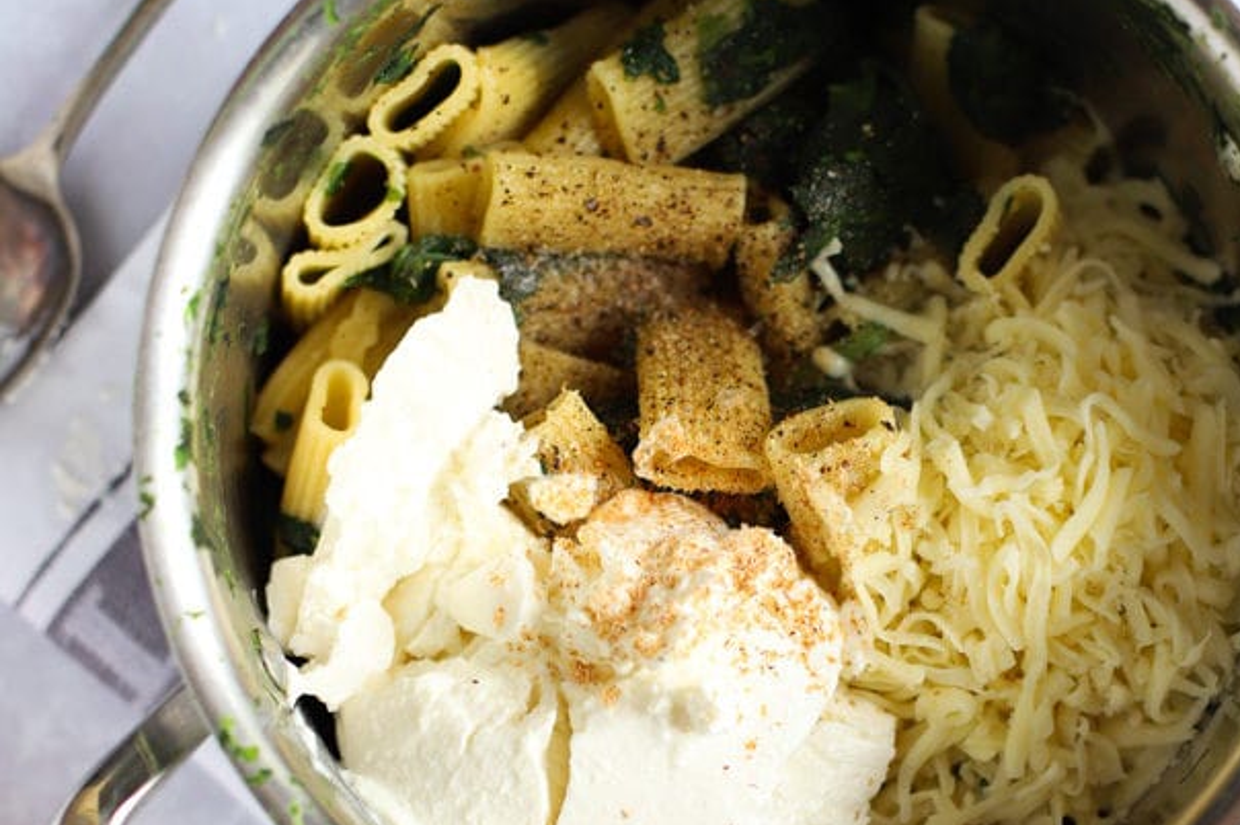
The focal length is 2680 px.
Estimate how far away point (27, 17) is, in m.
0.575
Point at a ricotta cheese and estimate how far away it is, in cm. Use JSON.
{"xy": [571, 672], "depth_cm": 47.9}
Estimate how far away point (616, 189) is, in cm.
49.4
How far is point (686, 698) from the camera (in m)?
0.469
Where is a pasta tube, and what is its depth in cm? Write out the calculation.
Location: (606, 206)
Opposite edges: (477, 198), (742, 218)
Size in pixels = √((742 − 477)² + (218 − 198)²) = 266 px
Real size ≈ 4.9 cm
Distance = focal length × real size / size in pixels = 2680 × 4.9 / 266 = 49.4 cm
